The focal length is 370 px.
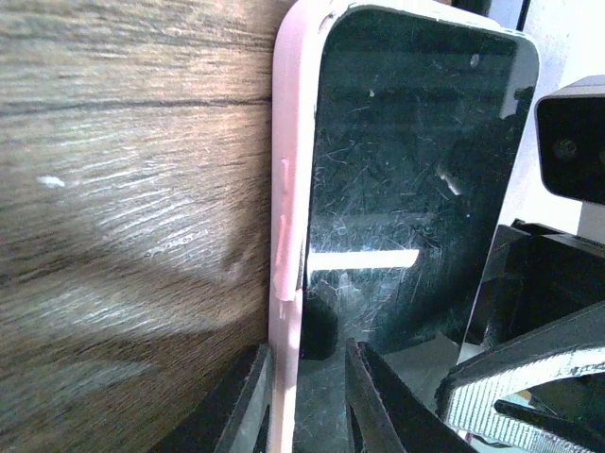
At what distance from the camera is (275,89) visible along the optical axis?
7.1 centimetres

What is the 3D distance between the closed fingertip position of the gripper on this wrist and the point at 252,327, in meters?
0.02

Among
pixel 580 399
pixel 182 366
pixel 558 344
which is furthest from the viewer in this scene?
pixel 580 399

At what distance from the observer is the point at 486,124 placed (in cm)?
10.5

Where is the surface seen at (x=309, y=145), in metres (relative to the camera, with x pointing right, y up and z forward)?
(0.001, 0.016, 0.071)

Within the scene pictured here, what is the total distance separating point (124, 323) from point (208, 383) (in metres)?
0.03

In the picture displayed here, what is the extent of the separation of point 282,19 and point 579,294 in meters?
0.15

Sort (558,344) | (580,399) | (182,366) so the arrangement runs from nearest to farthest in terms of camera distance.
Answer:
(182,366) → (558,344) → (580,399)

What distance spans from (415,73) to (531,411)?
10.6 cm

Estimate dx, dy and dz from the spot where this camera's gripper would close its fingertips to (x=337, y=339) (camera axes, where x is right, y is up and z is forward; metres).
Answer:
(0.008, 0.006, 0.003)

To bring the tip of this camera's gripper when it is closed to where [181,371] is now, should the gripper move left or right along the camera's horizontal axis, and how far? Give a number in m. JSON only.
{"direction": "left", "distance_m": 0.026}

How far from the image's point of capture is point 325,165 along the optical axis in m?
0.08

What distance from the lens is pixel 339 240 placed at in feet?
0.28

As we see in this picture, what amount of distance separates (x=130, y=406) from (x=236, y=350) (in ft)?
0.09

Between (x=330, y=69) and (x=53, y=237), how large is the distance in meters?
0.05

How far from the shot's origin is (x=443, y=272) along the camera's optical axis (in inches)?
4.70

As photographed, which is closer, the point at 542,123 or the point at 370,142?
the point at 370,142

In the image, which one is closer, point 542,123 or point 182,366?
point 182,366

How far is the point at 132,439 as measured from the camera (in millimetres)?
70

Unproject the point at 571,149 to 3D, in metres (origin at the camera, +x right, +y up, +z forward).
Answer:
(0.100, 0.030, 0.138)

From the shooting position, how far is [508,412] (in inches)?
4.20

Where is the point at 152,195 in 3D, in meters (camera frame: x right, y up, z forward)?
(-0.025, 0.006, 0.060)

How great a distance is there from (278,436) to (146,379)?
44mm

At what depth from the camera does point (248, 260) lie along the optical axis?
0.274ft

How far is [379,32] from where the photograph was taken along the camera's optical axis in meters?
0.07

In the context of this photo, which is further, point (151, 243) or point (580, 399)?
point (580, 399)

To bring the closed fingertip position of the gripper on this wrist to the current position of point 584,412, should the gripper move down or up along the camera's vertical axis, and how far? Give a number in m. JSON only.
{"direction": "down", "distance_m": 0.028}
